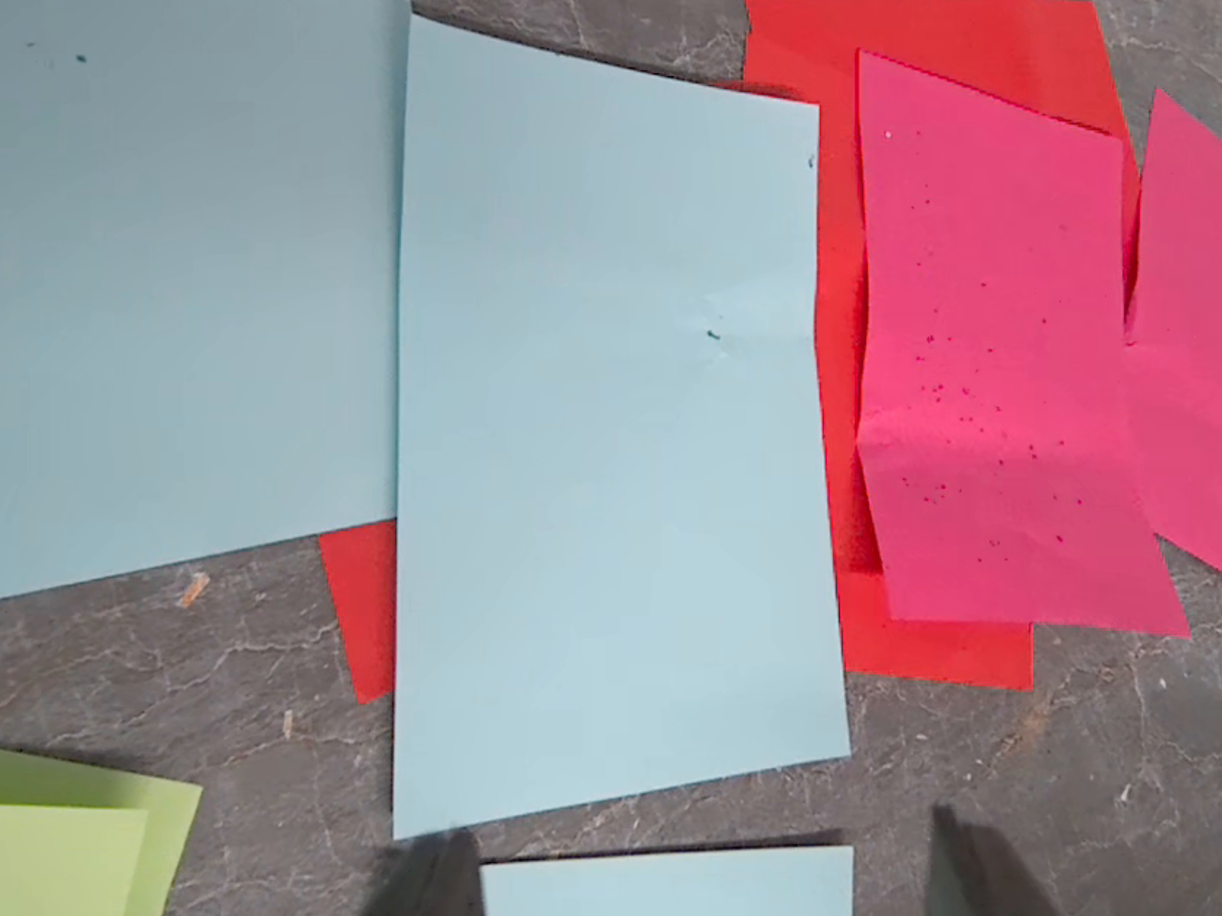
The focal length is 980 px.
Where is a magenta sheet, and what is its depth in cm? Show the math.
Position in the image: (1013, 526)
Edge pixels: (963, 87), (1034, 621)
Apparent size = √((1034 − 963)² + (621 − 87)²) = 539 px
Real size ≈ 20.3 cm
Distance from the camera = focal length × real size / apparent size = 980 × 20.3 / 539 = 36.9 cm
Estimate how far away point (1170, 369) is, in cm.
44.4
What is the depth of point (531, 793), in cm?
27.0
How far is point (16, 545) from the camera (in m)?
0.226
